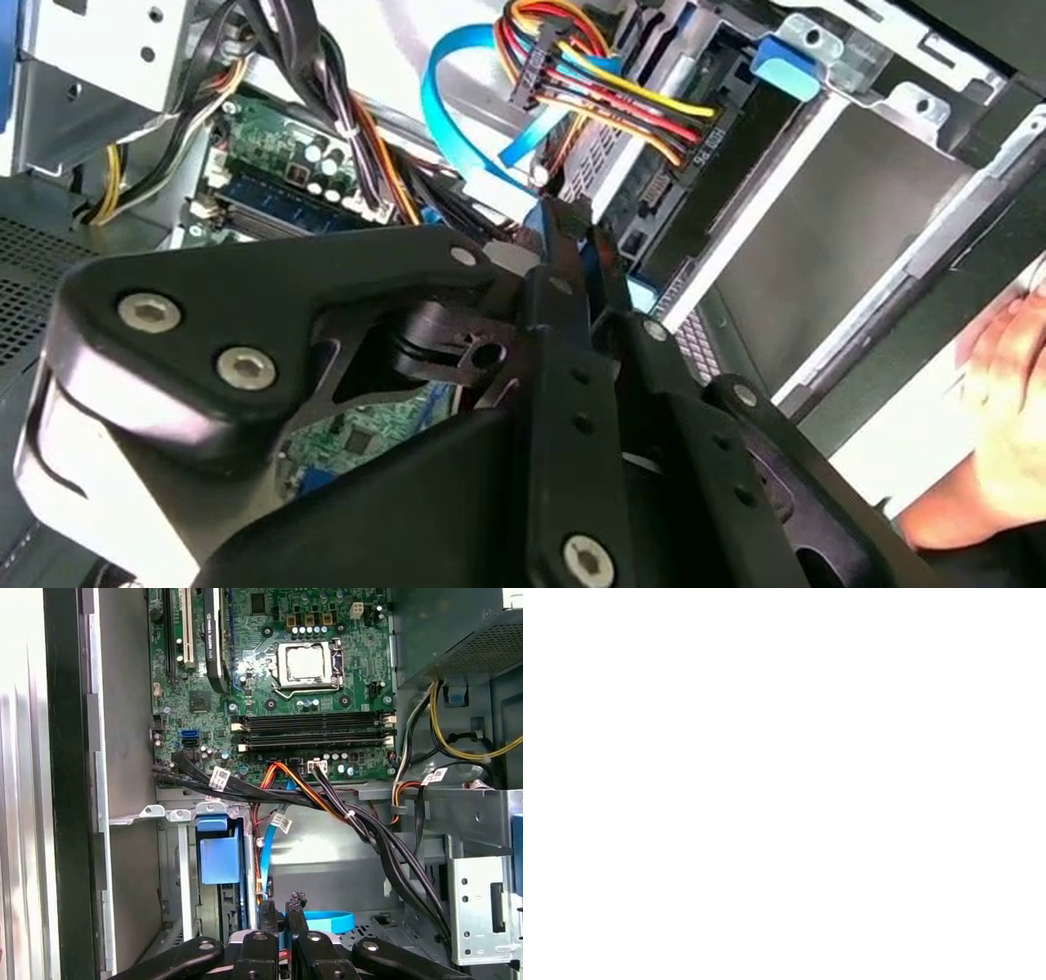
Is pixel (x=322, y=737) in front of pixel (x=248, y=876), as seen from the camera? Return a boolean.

False

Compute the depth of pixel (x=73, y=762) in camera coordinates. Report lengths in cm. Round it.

17 cm

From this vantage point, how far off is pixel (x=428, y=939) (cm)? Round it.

29 cm

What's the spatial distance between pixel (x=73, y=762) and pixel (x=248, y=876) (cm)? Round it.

12 cm

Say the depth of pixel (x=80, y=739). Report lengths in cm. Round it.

17 cm

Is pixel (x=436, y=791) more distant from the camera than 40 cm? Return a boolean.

False

